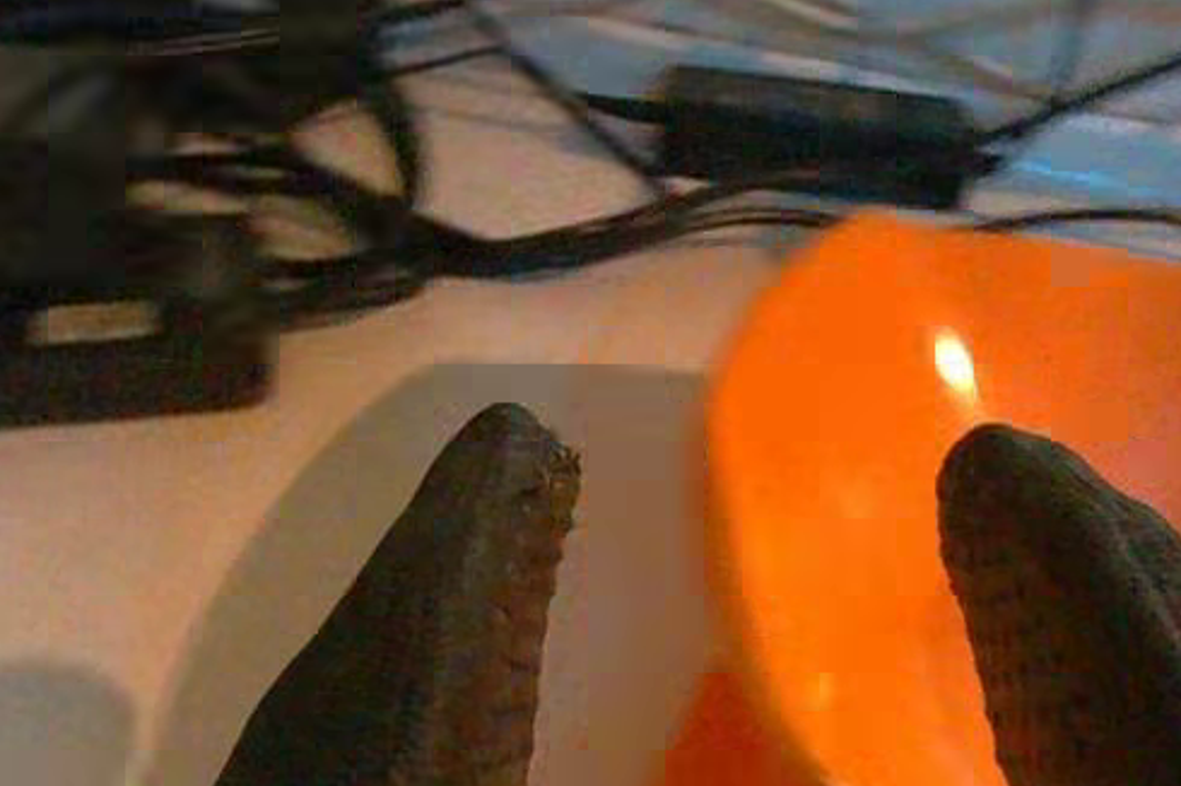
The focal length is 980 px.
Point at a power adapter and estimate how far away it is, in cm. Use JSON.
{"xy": [866, 143], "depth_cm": 40.6}
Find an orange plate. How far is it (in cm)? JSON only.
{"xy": [914, 360], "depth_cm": 22.3}
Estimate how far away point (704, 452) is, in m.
0.150
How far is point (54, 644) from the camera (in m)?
0.199
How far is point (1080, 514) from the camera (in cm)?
7.9
